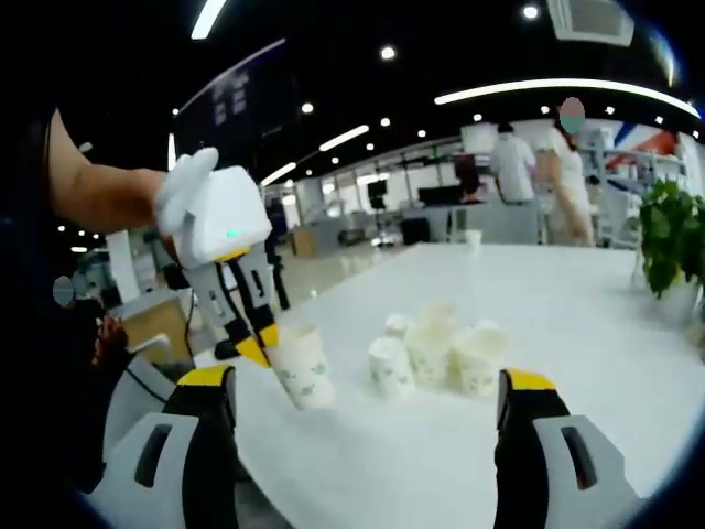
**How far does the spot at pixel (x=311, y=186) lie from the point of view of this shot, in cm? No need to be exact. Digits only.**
581

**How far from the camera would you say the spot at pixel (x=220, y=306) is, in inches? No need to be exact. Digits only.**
7

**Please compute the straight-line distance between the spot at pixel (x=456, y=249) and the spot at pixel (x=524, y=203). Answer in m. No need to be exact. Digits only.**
1.52

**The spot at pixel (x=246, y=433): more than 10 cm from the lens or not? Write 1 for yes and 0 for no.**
1

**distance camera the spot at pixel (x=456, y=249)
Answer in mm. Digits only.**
1063

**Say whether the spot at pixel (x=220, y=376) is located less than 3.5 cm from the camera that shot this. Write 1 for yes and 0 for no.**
0

